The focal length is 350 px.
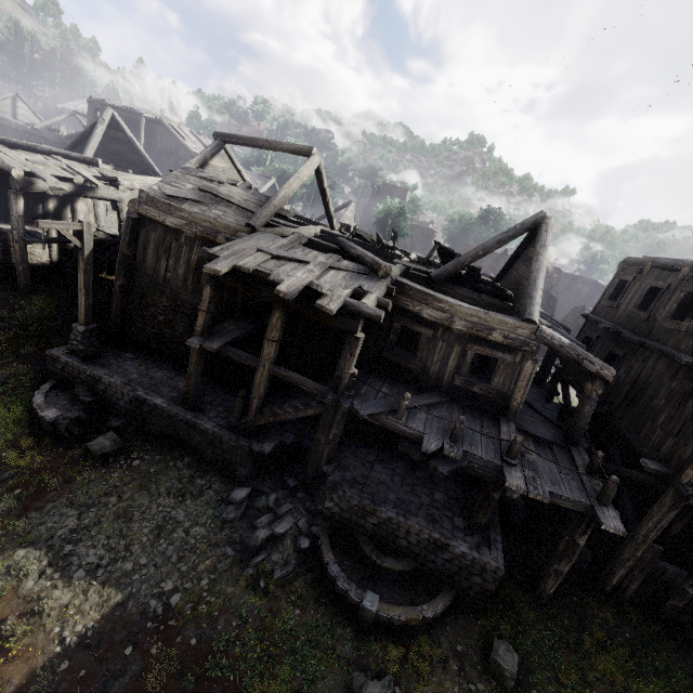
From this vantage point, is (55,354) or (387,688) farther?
(55,354)

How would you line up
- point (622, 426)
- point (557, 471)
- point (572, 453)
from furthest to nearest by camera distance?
point (622, 426), point (572, 453), point (557, 471)

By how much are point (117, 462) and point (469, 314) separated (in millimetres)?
11554

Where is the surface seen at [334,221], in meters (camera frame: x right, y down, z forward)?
(-0.66, -6.64, 18.41)

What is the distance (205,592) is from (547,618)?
8989mm

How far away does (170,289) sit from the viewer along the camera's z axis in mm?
12953

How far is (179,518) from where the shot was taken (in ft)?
31.5

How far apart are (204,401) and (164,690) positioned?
23.9 ft

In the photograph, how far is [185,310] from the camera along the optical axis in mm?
13070

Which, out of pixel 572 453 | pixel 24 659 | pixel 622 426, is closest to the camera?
pixel 24 659

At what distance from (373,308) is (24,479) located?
10.7 m

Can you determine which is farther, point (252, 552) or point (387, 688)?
point (252, 552)

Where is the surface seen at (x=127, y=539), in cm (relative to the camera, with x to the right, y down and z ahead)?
(-554, 489, 876)

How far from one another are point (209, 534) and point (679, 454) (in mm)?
12927

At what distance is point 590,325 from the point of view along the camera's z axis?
16.3 metres

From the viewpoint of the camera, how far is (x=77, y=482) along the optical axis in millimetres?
9828

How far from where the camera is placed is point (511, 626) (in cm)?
898

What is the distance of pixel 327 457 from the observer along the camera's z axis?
1032 centimetres

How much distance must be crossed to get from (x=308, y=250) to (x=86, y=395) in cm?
887

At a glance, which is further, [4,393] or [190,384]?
[4,393]

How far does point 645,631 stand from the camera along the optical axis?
949 cm

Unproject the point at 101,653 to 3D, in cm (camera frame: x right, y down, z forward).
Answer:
(-502, 628, 709)

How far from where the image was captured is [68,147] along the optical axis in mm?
23656
